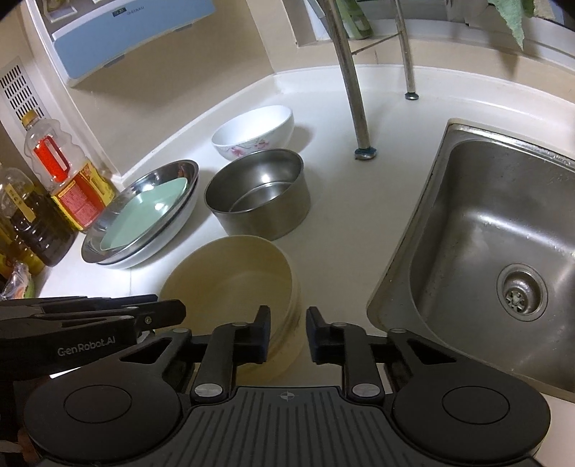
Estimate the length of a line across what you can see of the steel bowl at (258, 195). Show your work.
True size ≈ 10.6 cm
Opposite edges: (208, 206), (307, 187)
Size in the image = √((307 − 208)² + (206 − 187)²) = 101 px
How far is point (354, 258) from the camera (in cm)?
23.9
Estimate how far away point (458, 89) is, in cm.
37.0
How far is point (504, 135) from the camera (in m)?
0.304
